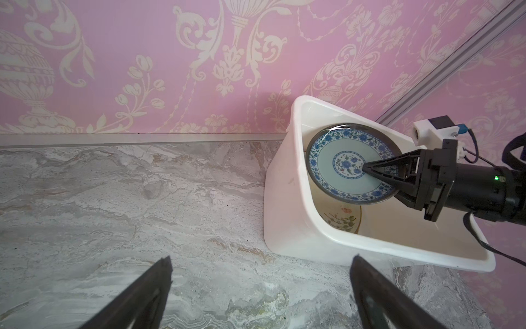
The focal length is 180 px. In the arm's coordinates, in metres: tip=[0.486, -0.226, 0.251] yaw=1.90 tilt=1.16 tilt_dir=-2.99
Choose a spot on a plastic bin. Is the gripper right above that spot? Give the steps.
Plastic bin: at (287, 217)
Spot straight below the gripper: (201, 296)
Offset right in the picture ≈ 0.087 m
Offset up in the picture ≈ 0.080 m
Picture right, in the arm's axes = (cos(yaw), sin(yaw)) = (cos(1.90), sin(1.90)) = (-0.323, 0.946)
Picture up, in the arm's axes = (-sin(yaw), cos(yaw)) = (-0.946, -0.323)
Move = offset right · picture right + offset up · picture up = 0.087 · (-0.323, 0.946) + 0.080 · (-0.946, -0.323) = (-0.104, 0.056) m
Goal = tip + move = (0.486, -0.226) + (-0.104, 0.056) = (0.382, -0.170) m
Length of the move = √((-0.104)² + 0.056²) = 0.118 m
Lined up (within 0.02 m)? 0.118 ≥ 0.02, so no
